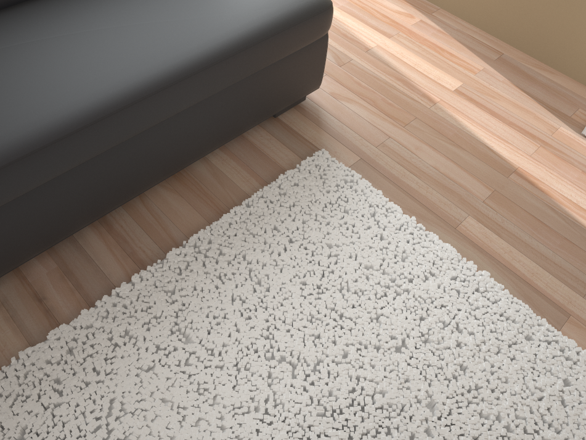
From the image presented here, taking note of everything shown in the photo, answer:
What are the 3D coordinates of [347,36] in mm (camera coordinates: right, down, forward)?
(251, -848, 2434)

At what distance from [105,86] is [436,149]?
122 cm

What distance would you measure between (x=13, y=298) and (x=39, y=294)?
7cm

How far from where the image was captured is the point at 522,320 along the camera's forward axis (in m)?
1.60

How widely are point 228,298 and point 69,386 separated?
17.6 inches

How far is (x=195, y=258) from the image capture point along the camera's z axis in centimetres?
163

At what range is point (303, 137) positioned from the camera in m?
2.02

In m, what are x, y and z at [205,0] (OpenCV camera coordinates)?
(-0.28, -0.70, 1.68)

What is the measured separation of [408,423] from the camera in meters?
1.41

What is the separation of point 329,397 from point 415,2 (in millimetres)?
2049

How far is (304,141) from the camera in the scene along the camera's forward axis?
200 cm

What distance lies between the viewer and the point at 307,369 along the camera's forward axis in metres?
1.47

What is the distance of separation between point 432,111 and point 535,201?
531 millimetres

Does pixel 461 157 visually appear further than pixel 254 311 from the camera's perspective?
Yes

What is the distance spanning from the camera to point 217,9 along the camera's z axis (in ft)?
5.42

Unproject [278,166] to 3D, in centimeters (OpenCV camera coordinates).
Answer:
(-5, -19, 192)

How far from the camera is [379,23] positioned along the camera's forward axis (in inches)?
99.2

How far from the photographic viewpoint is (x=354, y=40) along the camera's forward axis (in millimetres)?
2417

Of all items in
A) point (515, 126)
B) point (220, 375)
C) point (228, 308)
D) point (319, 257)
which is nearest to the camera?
point (220, 375)

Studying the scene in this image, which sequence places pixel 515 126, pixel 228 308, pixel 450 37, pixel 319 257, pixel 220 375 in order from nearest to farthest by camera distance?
1. pixel 220 375
2. pixel 228 308
3. pixel 319 257
4. pixel 515 126
5. pixel 450 37

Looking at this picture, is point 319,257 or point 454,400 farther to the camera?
point 319,257

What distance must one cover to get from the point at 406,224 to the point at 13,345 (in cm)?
118

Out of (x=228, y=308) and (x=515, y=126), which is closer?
(x=228, y=308)
